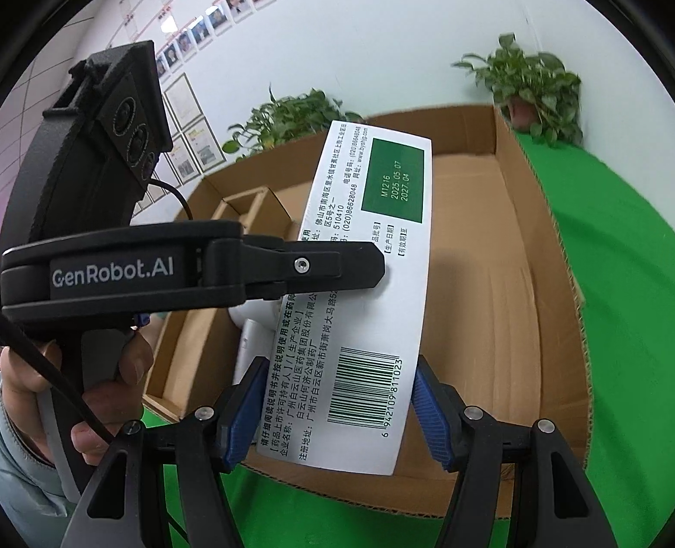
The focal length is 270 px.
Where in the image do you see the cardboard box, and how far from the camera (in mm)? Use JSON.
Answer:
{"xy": [550, 293], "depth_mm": 142}

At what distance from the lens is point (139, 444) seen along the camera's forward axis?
49mm

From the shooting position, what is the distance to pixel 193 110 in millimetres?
1177

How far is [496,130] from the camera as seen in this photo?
0.780ft

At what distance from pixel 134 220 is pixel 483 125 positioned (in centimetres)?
289.3

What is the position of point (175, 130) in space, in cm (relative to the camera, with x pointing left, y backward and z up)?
(104.2, -129.7, 94.9)

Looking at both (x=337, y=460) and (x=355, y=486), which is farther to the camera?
(x=355, y=486)

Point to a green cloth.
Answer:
(632, 293)

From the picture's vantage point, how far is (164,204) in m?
1.778

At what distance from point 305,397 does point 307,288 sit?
4.2 centimetres

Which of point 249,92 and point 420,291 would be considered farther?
point 249,92

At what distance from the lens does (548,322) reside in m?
0.143

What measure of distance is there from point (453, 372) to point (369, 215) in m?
0.133

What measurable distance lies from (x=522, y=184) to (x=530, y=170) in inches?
1.11

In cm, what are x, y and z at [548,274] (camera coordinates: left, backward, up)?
(-15.0, -14.5, 0.2)

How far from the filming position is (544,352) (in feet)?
0.470

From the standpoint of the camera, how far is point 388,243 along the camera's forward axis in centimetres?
11.2

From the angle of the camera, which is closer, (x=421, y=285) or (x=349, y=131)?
(x=421, y=285)

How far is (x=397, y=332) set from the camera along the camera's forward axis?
102 mm
